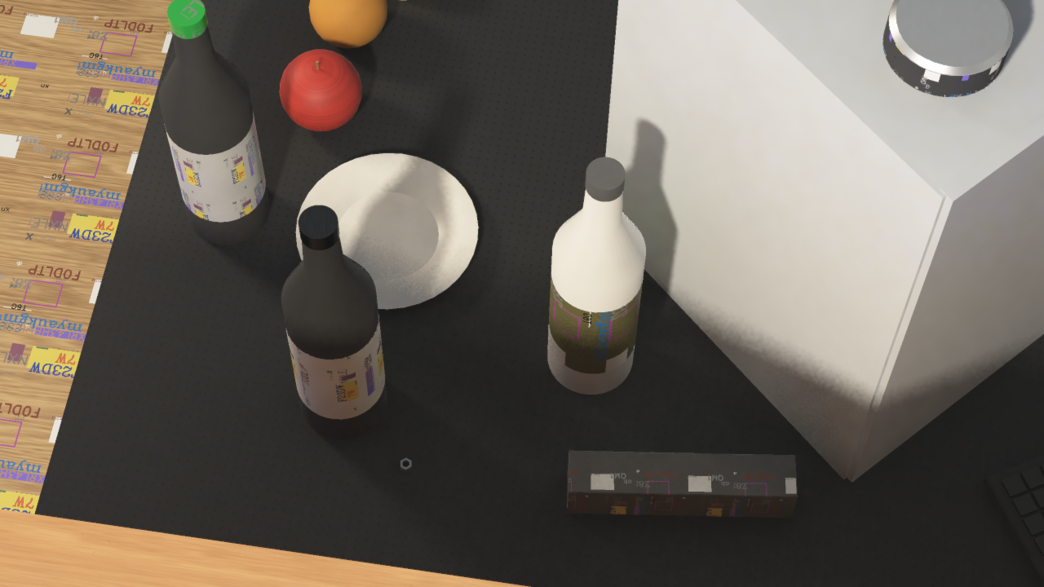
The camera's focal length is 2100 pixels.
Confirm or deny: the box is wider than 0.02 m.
yes
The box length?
around 0.2 m
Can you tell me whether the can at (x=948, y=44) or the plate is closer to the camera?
the can
